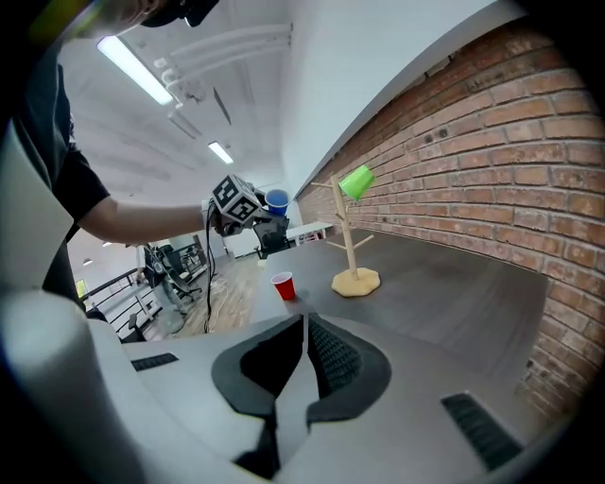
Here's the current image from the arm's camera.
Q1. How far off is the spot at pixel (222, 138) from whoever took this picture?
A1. 2.59 m

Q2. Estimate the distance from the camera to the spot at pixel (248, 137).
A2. 2.93 m

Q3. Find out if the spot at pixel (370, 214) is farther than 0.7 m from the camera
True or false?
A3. true

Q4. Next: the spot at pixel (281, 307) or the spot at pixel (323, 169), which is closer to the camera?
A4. the spot at pixel (281, 307)

